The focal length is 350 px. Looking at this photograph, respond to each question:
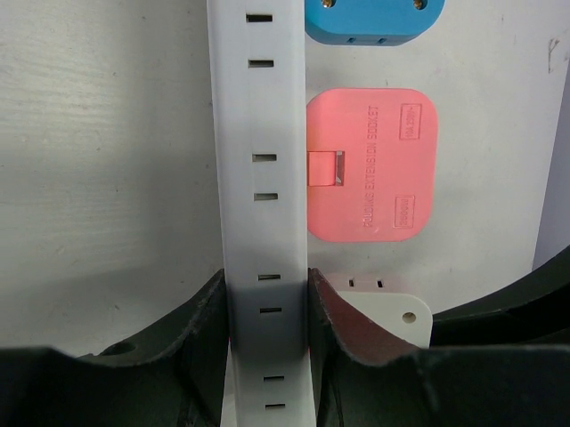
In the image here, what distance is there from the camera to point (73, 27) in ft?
0.430

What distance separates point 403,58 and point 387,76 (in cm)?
2.4

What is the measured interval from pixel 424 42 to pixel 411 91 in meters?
0.170

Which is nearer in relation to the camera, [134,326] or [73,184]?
[73,184]

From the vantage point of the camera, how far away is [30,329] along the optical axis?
0.138 m

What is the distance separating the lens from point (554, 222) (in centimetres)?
59.3

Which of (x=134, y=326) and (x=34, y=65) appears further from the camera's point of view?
(x=134, y=326)

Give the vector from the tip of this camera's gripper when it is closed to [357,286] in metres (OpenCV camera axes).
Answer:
(0.038, 0.007, 0.007)

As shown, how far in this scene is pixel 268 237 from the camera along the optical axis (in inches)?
4.74

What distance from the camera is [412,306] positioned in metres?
0.154

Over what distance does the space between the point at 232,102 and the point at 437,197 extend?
0.273 m

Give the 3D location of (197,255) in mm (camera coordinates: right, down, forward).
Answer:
(-48, 20, 180)

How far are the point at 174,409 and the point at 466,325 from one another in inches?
5.67

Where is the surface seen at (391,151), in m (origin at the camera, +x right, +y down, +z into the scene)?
(0.043, -0.028, 0.148)

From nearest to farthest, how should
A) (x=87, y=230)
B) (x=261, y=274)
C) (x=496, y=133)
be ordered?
(x=261, y=274) → (x=87, y=230) → (x=496, y=133)

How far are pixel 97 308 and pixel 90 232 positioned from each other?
0.114 feet

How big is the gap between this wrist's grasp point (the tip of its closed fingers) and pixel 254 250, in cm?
3.1

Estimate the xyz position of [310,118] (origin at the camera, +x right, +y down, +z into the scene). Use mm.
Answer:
(8, -40, 142)

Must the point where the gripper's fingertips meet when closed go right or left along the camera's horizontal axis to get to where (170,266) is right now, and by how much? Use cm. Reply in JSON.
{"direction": "left", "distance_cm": 5.1}

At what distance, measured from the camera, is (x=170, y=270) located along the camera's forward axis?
172 millimetres

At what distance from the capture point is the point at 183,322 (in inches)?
3.54

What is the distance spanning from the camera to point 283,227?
0.396ft

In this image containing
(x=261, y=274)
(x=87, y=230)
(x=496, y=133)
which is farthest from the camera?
(x=496, y=133)

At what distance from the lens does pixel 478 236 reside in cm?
41.3

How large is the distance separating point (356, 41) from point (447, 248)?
0.922ft

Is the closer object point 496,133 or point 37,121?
point 37,121

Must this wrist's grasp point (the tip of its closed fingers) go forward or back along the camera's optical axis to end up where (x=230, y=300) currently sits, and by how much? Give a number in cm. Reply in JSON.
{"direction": "back", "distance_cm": 2.4}
